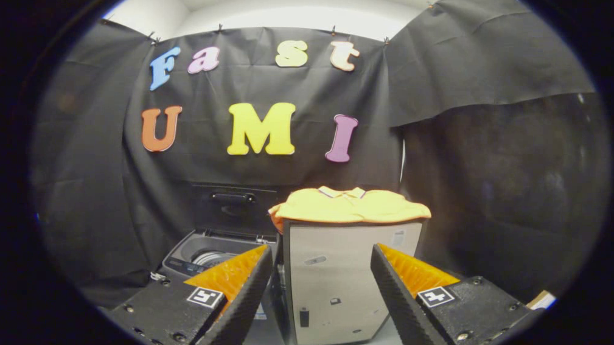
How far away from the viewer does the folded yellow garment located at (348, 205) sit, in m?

0.514 meters from the camera.

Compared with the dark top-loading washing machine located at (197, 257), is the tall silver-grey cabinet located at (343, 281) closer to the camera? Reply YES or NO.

YES

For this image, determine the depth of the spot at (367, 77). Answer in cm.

Roughly 101.9 centimeters from the viewpoint.

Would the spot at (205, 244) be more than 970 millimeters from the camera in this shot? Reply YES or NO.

NO

